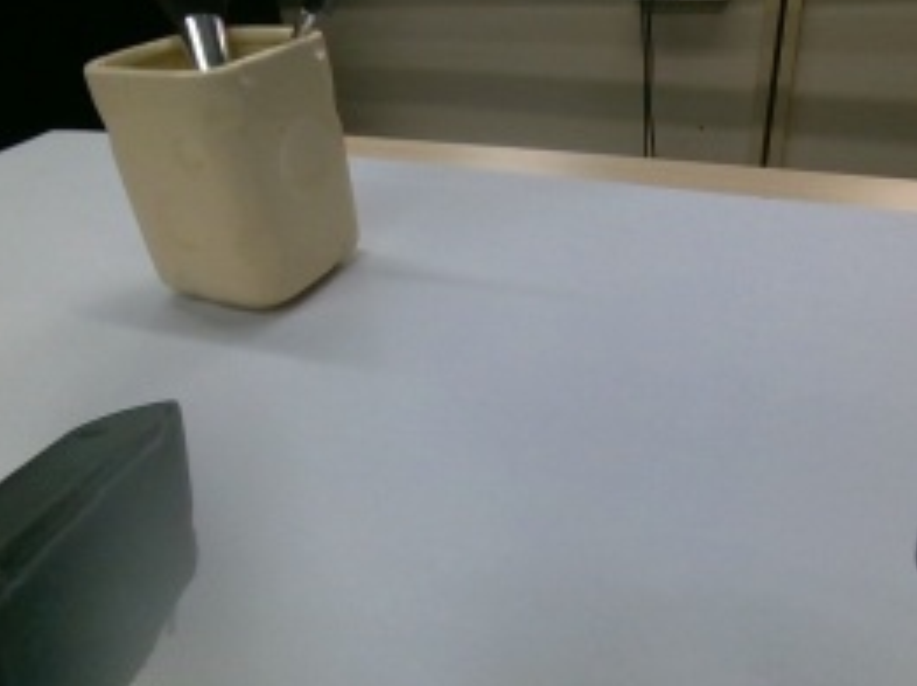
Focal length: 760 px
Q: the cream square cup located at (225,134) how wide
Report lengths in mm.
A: 96 mm
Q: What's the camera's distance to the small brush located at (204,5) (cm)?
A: 34 cm
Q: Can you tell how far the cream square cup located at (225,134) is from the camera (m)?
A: 0.30 m
